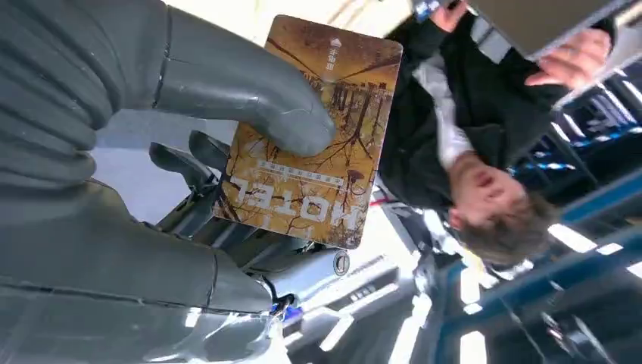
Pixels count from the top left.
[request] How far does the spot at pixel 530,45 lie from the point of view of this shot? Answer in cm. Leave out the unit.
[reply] 25.8
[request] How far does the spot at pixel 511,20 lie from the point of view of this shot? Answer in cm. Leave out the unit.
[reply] 27.1
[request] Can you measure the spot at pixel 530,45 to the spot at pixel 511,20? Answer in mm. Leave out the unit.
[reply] 31
